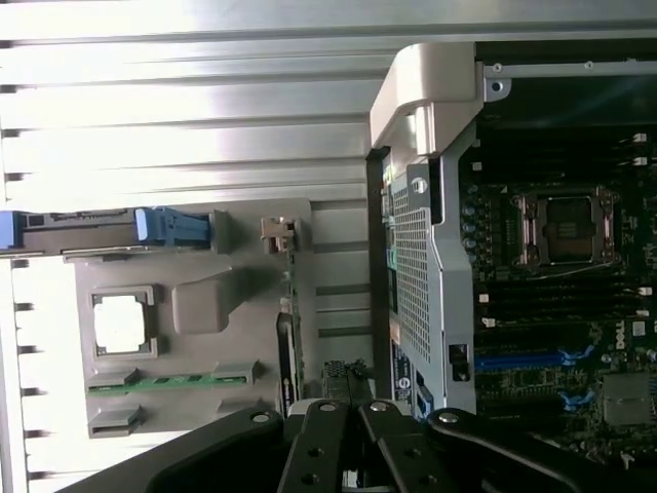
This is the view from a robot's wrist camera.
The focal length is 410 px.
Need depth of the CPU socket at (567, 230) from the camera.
Somewhere near 14.3 inches.
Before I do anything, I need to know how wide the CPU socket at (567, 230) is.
It measures about 3.4 inches.
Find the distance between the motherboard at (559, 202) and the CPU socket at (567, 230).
It's about 1.0 inches.
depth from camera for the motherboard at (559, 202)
The depth is 14.2 inches.
